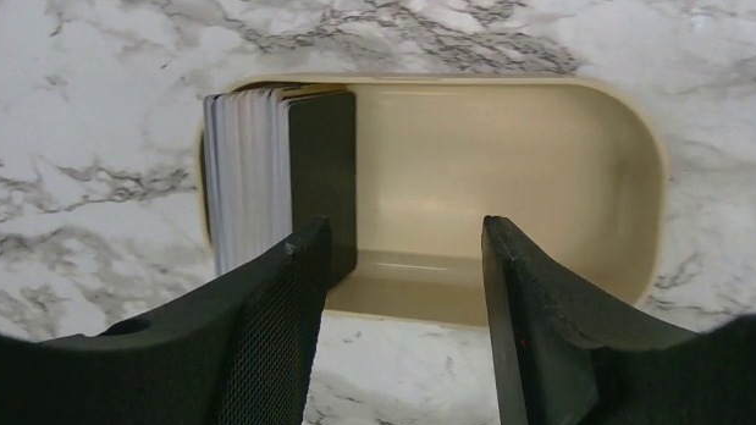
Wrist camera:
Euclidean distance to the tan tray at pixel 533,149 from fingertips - 104 mm
